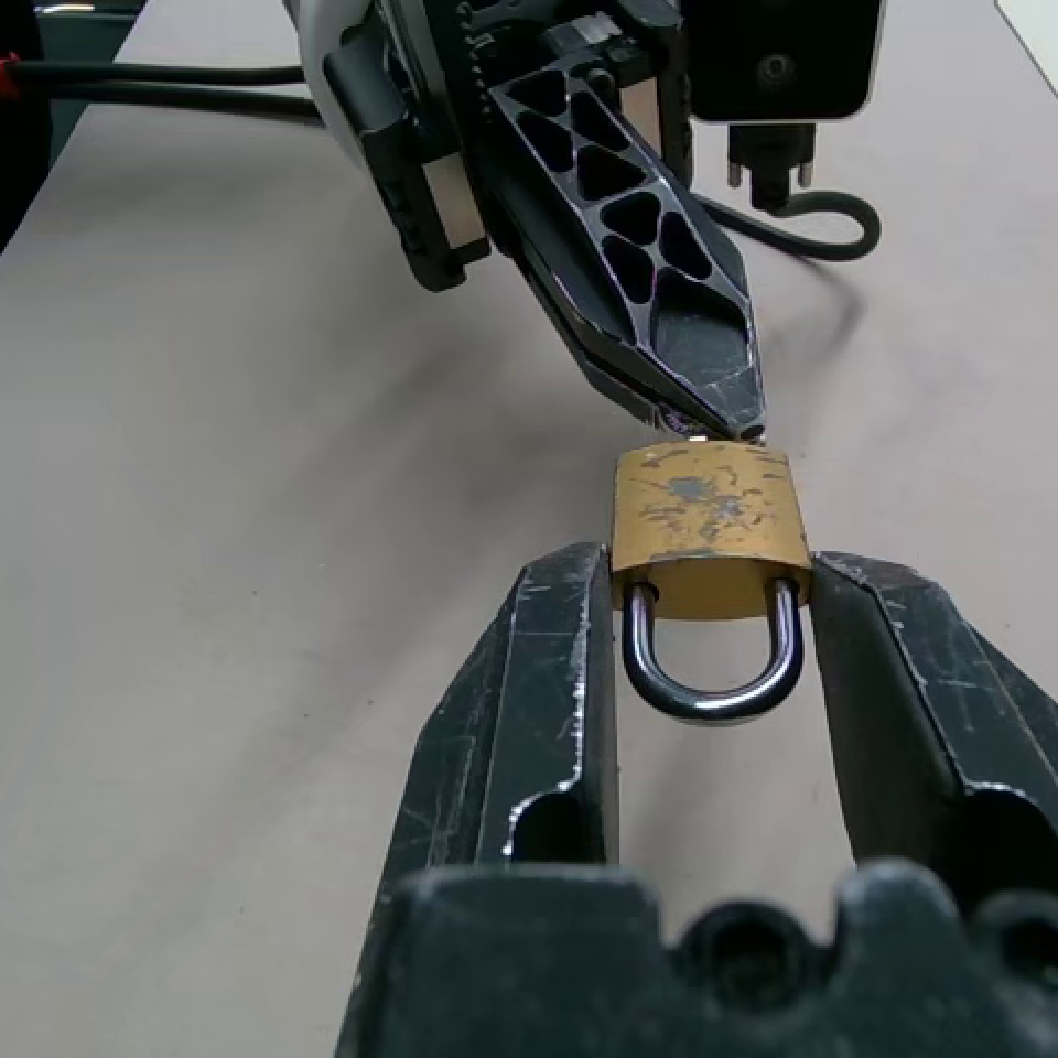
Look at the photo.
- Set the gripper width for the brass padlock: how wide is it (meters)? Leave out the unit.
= 0.022
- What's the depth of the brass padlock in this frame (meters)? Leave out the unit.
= 0.098
